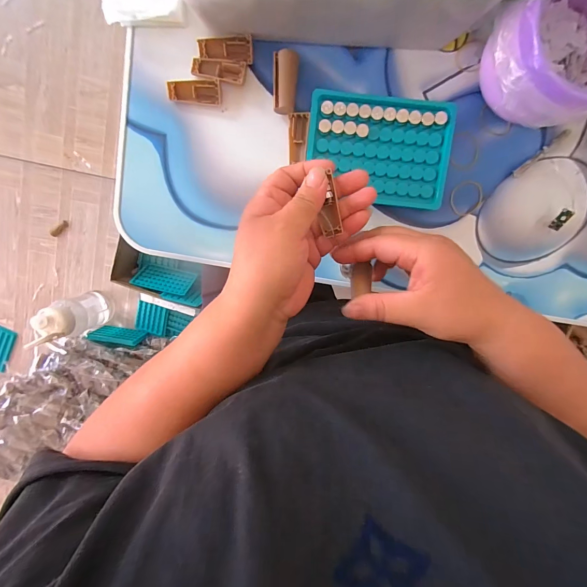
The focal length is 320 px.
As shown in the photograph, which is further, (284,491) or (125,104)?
(125,104)

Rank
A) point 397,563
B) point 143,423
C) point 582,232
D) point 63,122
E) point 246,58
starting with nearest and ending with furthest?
1. point 397,563
2. point 143,423
3. point 246,58
4. point 582,232
5. point 63,122

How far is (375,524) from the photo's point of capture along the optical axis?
16.2 cm

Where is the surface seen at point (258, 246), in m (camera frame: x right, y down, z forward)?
(-0.024, -0.032, 0.210)

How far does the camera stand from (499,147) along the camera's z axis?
311 mm

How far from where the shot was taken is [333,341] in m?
0.299

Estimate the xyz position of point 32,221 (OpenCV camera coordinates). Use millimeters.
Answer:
(-683, -189, 822)

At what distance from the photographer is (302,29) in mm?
279

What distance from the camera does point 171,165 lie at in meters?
0.310

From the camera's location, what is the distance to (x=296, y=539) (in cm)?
15.2

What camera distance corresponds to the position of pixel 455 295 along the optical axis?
8.55 inches

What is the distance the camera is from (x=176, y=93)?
0.294m

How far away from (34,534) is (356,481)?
0.184m

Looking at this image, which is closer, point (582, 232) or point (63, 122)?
point (582, 232)

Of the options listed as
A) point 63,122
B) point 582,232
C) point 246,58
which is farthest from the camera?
point 63,122

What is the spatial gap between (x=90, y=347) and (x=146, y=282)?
0.215m

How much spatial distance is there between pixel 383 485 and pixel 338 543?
0.036m

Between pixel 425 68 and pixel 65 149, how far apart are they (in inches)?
34.07

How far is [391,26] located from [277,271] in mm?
257

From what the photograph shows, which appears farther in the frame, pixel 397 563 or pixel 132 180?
pixel 132 180

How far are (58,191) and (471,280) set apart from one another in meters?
0.971

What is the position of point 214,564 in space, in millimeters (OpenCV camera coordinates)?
(-36, 121, 143)

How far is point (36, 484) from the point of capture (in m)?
0.225
